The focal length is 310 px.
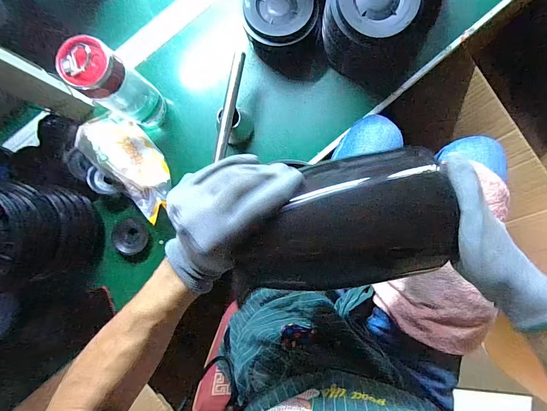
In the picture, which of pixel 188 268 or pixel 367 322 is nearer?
pixel 188 268

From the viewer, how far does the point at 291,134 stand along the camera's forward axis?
55.0 centimetres

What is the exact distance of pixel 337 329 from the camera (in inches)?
17.38

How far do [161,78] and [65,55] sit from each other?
0.184m

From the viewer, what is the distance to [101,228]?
0.561 metres

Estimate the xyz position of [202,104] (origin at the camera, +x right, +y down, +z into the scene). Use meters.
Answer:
(-0.123, -0.179, 0.568)

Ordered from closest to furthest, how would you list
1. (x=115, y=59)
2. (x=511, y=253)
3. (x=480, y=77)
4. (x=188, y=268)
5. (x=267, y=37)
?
(x=511, y=253), (x=188, y=268), (x=115, y=59), (x=267, y=37), (x=480, y=77)

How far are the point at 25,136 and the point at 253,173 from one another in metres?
0.525

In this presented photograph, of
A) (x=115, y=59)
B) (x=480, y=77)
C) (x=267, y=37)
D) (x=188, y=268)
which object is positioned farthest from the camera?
(x=480, y=77)

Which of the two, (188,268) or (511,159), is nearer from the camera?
(188,268)

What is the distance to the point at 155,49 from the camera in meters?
0.570

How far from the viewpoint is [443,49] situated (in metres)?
0.526

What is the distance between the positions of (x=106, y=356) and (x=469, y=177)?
1.216 feet

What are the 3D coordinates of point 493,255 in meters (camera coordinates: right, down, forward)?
(0.176, 0.040, 0.238)

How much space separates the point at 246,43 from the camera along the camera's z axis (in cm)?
56.1

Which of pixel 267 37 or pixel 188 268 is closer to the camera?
pixel 188 268

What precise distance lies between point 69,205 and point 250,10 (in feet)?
1.359

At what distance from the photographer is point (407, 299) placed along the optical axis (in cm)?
46.3

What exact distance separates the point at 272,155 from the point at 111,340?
35.0cm

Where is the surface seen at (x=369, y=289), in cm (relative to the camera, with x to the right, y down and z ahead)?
(16.5, 14.4, 52.5)

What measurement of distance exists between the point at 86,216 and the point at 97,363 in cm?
28.3

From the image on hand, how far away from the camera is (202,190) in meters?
0.262

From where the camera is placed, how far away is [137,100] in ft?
1.634
